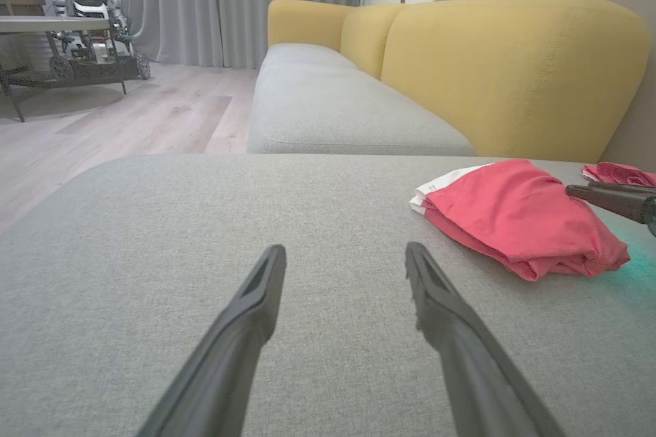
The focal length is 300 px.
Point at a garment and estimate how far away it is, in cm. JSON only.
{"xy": [497, 204], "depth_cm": 30.0}
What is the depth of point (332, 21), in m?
2.569
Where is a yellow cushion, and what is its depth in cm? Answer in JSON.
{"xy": [370, 19], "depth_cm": 181.1}
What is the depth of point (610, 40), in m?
0.612
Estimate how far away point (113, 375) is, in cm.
18.5
